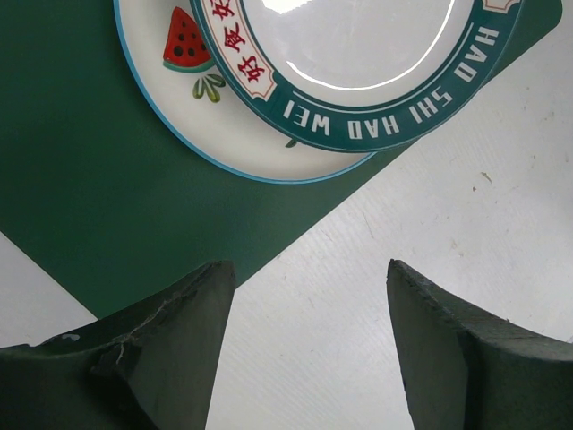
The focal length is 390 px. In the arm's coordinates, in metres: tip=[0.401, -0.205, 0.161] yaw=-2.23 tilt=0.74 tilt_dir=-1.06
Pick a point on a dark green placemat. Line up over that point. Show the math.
Dark green placemat: pixel (54, 150)
Going straight down, the gripper lands at: (244, 205)
Error right in the picture: about -0.115 m
Error up in the picture: about 0.041 m
Picture right, in the arm's axes = (cos(yaw), sin(yaw)) = (cos(-2.23), sin(-2.23)) = (-0.612, -0.790)
Picture up, in the arm's axes = (-sin(yaw), cos(yaw)) = (0.790, -0.612)
Move = error right * picture right + error up * picture up = -0.115 * (-0.612, -0.790) + 0.041 * (0.790, -0.612) = (0.103, 0.066) m
New position = tip + move = (0.401, -0.205) + (0.103, 0.066) = (0.504, -0.139) m
Length of the move = sqrt(0.103^2 + 0.066^2) = 0.122 m
Lined up to begin with (within 0.02 m)? 0.122 >= 0.02, so no
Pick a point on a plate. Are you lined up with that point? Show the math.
Plate: pixel (354, 72)
Going straight down, the gripper lands at: (244, 205)
Error right in the picture: about 0.068 m
Error up in the picture: about 0.089 m
Picture right, in the arm's axes = (cos(yaw), sin(yaw)) = (cos(-2.23), sin(-2.23)) = (-0.612, -0.790)
Picture up, in the arm's axes = (-sin(yaw), cos(yaw)) = (0.790, -0.612)
Move = error right * picture right + error up * picture up = 0.068 * (-0.612, -0.790) + 0.089 * (0.790, -0.612) = (0.029, -0.108) m
New position = tip + move = (0.401, -0.205) + (0.029, -0.108) = (0.430, -0.313) m
Length of the move = sqrt(0.029^2 + (-0.108)^2) = 0.112 m
Lined up (within 0.02 m)? 0.112 >= 0.02, so no
